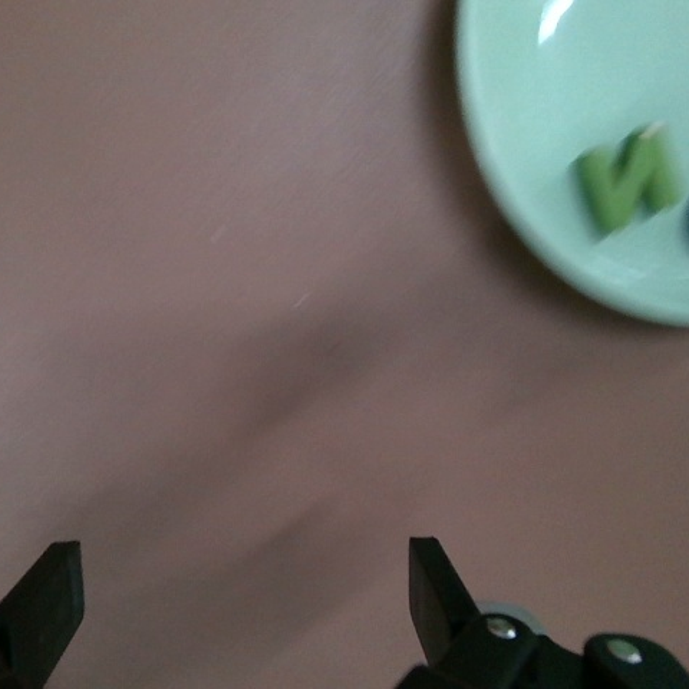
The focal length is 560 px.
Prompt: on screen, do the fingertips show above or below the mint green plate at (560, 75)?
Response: below

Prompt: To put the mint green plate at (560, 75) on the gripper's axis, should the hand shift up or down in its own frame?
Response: up

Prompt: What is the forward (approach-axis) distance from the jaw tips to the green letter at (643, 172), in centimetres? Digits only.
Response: 5.3

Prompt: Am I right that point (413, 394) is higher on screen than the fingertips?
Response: yep

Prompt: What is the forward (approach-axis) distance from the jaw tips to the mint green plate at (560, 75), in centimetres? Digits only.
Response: 5.7

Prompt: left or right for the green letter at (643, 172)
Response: right

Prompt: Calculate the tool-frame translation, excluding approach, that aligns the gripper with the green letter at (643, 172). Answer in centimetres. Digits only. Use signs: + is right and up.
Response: [14.5, 11.9]

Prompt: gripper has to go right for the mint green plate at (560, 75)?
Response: yep

